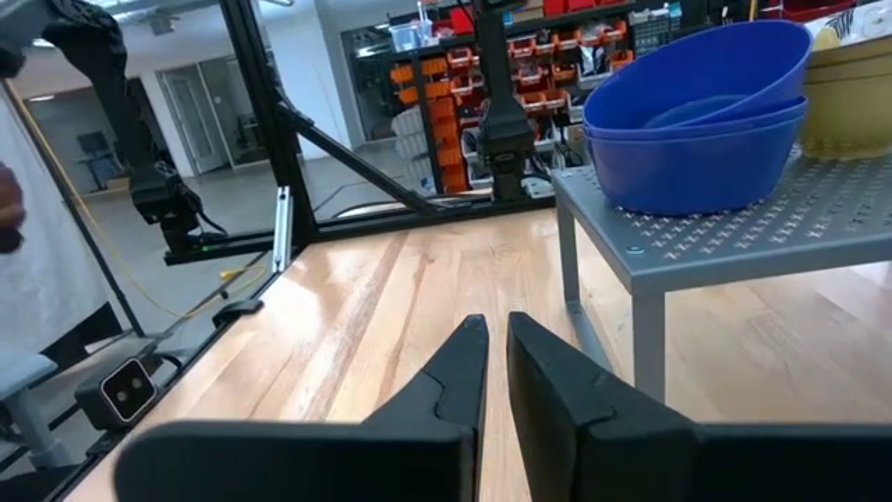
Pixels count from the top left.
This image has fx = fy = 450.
### How much reach is still needed along the approach axis to get level with the top blue bowl at column 739, row 60?
7.6 in.

### Calculate the tool-frame translation, excluding approach, that aligns the gripper with the top blue bowl at column 739, row 60.
6.4 in right, 2.7 in up.

